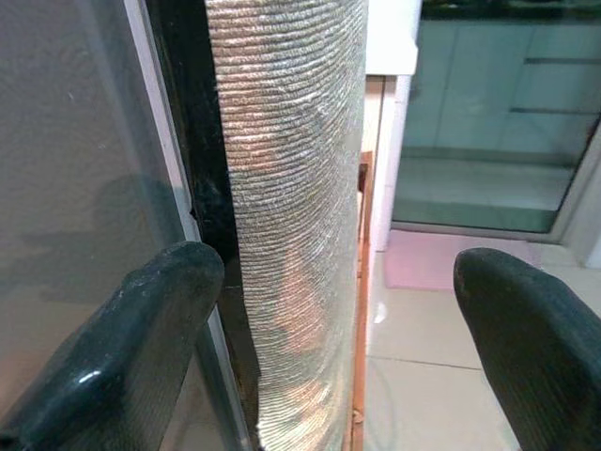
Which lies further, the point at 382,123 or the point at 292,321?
the point at 382,123

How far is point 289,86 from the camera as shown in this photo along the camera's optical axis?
0.082m

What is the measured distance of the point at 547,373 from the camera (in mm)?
65

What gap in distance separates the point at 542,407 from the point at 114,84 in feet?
0.357

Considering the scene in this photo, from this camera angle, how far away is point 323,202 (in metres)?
0.107

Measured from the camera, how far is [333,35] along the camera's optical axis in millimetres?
84

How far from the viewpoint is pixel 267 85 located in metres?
0.080

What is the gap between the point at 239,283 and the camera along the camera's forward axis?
0.349ft

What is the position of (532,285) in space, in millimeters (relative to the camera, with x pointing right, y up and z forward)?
(45, -12, 74)

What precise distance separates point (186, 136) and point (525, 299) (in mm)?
77

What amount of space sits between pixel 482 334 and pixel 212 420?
13.1 cm

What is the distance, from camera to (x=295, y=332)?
129 millimetres

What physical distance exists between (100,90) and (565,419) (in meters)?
0.113

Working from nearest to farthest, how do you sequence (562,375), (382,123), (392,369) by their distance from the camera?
1. (562,375)
2. (382,123)
3. (392,369)

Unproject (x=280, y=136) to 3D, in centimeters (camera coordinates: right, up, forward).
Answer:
(-0.6, 2.0, 8.7)

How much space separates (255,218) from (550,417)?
2.82 inches

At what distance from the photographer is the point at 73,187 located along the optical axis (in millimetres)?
110

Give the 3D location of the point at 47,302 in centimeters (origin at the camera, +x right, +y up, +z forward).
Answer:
(-9.5, -2.9, 13.9)

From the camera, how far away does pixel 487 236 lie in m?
1.469

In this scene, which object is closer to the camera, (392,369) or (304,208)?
(304,208)

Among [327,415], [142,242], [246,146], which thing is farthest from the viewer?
[327,415]

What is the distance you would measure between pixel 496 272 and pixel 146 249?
0.332ft
